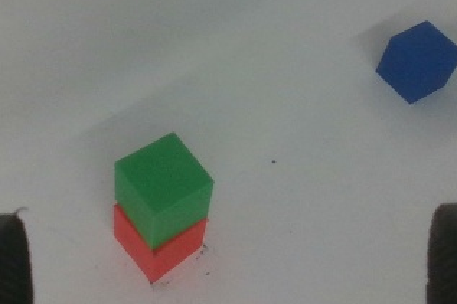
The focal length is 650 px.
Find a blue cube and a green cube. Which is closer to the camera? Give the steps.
Blue cube: pixel (420, 61), depth ≈ 61.3 cm
Green cube: pixel (165, 179), depth ≈ 43.6 cm
Comparison: 43.6 < 61.3
Closer: green cube
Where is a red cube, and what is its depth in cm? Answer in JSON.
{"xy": [156, 262], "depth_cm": 48.1}
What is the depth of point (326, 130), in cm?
62.0
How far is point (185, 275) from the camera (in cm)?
51.7
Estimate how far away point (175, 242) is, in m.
0.479
